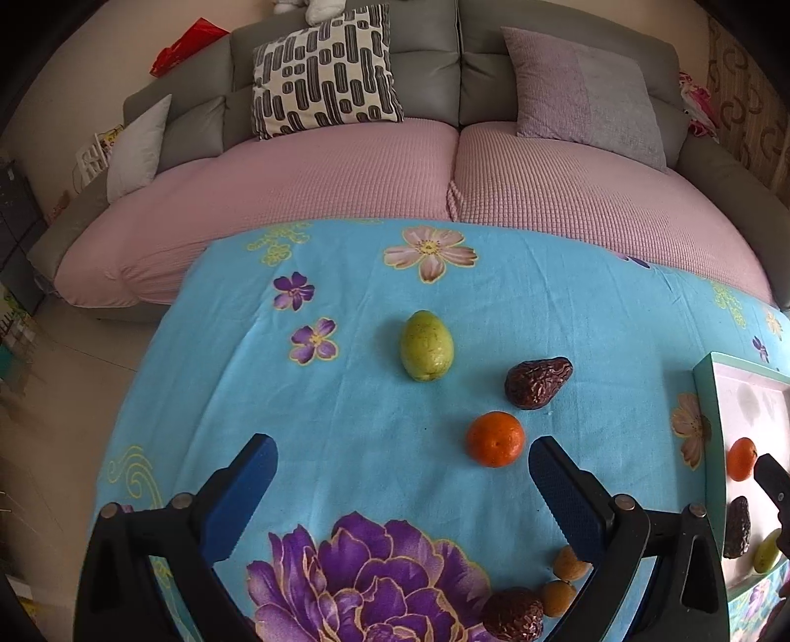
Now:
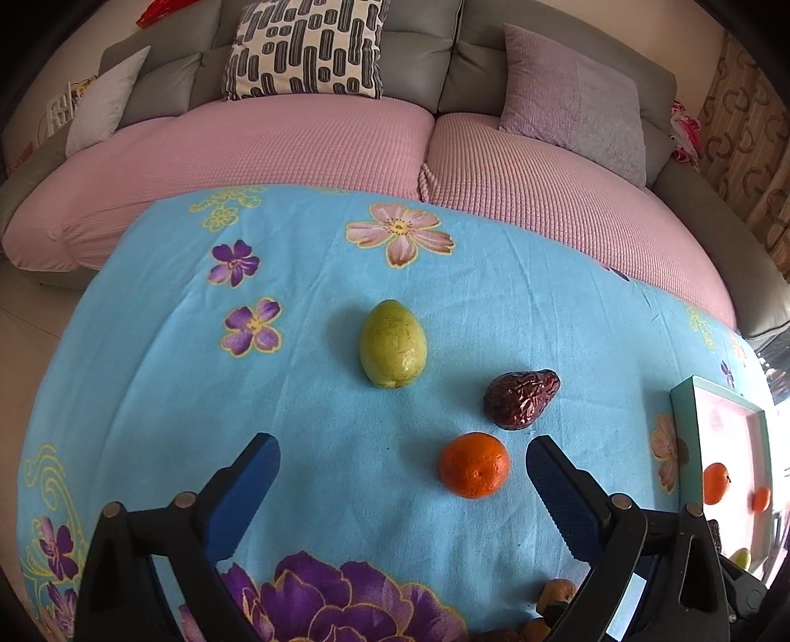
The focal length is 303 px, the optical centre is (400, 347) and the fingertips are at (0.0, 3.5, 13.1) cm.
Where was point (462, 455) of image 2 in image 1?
[481, 429]
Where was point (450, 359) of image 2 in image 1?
[476, 354]
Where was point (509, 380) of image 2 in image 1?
[522, 367]
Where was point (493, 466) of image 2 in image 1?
[507, 437]
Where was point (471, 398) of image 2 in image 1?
[495, 384]
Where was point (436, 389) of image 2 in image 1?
[464, 379]
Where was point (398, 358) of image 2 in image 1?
[428, 356]
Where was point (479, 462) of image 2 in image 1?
[495, 434]
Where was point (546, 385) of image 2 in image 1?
[557, 370]
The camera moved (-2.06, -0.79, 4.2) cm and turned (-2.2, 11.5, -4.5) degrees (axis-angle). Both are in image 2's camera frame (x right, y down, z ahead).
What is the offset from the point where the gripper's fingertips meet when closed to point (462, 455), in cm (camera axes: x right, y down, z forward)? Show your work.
In image 1: (481, 429)
Lens distortion: small
With the camera's turn undone = (481, 429) rotated by (2.2, -11.5, 4.5) degrees = (412, 418)
Shift in x = 412 - 462 = -50 px
Pixels from centre = 412 - 400 = 12 px
Depth = (focal length * move right - pixels from centre * move ahead) / shift = (303 * (-2.06) - 12 * 4.2) / (-50) = (-624.18 - 50.4) / (-50) = -674.58 / (-50) = 13.5 cm
Right of the camera: about 2.9 cm
Down from the camera: about 5.1 cm
From the fingertips = (right, down, depth) - fingertips = (2.9, 5.1, 13.5) - (0.0, 3.5, 13.1) = (2.9, 1.6, 0.4) cm
Between the fingers? maybe
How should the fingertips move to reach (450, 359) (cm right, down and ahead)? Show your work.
In image 1: (476, 354)
Lens distortion: small
With the camera's turn undone = (476, 354) rotated by (2.2, -11.5, 4.5) degrees = (413, 346)
Shift in x = 413 - 450 = -37 px
Pixels from centre = 413 - 400 = 13 px
Depth = (focal length * move right - pixels from centre * move ahead) / shift = (303 * (-2.06) - 13 * 4.2) / (-37) = (-624.18 - 54.6) / (-37) = -678.78 / (-37) = 18.3 cm
Right of the camera = (x - centre x) * depth / focal length = (450 - 400) * 18.3 / 303 = 3.0 cm
Down from the camera = (y - centre y) * depth / focal length = (359 - 347) * 18.3 / 303 = 0.7 cm
From the fingertips = (right, down, depth) - fingertips = (3.0, 0.7, 18.3) - (0.0, 3.5, 13.1) = (3.0, -2.8, 5.2) cm
Between the fingers? no
